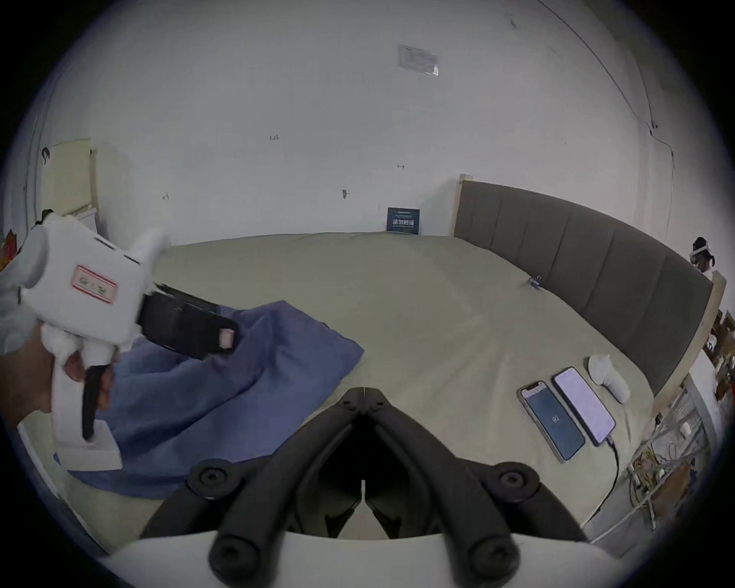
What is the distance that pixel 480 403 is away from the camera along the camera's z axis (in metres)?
0.252

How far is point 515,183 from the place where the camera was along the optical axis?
1.052 m

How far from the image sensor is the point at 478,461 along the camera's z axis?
0.600ft

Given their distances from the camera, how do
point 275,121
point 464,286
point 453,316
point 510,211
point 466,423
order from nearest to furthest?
point 466,423 → point 453,316 → point 464,286 → point 510,211 → point 275,121

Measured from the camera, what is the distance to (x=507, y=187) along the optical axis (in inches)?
25.98

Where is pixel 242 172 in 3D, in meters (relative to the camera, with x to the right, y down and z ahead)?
(-0.580, -0.564, 0.797)

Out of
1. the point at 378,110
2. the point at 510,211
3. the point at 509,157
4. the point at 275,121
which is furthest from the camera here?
the point at 509,157

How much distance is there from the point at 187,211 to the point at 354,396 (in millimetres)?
1243

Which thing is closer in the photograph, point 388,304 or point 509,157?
point 388,304

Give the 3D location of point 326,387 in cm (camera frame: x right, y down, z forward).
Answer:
(-5.0, 11.2, 24.6)

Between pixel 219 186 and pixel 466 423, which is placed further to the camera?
pixel 219 186

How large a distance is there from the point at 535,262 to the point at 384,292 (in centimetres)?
51.1

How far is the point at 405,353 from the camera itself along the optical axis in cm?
33.3

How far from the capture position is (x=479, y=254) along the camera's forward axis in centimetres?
72.7

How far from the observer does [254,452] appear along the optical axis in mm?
163

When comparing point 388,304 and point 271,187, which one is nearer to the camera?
point 388,304

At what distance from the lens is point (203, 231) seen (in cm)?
87.4

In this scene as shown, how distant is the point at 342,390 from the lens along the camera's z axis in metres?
0.264

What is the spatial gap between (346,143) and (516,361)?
40.47 inches

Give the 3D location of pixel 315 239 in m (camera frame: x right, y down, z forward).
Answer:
(-0.215, -0.228, 0.856)

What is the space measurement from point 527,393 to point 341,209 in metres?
0.996

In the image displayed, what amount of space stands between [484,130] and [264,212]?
4.110 ft
